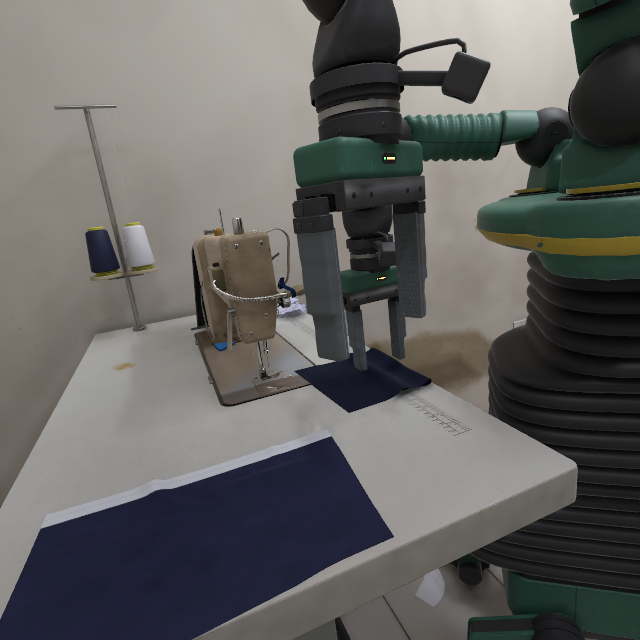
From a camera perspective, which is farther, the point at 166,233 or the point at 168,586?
the point at 166,233

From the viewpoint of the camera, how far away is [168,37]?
3.586ft

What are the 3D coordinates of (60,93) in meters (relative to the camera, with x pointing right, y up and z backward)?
(-0.654, 0.571, -1.032)

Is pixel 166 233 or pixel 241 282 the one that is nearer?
pixel 241 282

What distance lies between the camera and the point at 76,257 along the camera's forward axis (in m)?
1.117

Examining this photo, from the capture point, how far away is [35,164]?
104.3 centimetres

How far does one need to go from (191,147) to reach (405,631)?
4.587ft

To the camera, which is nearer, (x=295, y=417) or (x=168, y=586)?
(x=168, y=586)

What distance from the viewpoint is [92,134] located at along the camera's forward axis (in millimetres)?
1015

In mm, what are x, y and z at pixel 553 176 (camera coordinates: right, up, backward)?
(444, 273, -779)

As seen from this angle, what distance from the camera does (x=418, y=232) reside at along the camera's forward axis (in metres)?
0.370

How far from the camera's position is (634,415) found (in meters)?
0.608

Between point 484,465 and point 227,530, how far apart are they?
257 mm

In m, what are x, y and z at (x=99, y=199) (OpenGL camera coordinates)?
(-0.598, 0.327, -1.110)

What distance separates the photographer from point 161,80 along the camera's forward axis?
3.632 feet

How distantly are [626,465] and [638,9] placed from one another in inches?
23.23

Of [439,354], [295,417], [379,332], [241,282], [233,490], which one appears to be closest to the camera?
[233,490]

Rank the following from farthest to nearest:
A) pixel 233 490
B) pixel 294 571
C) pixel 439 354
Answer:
pixel 439 354 > pixel 233 490 > pixel 294 571

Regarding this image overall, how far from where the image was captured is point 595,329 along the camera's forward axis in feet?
1.880

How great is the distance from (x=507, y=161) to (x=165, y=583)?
1.726m

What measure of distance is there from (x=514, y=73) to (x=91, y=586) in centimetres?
186.7

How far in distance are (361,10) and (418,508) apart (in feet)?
1.271

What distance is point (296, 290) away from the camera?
0.675 metres
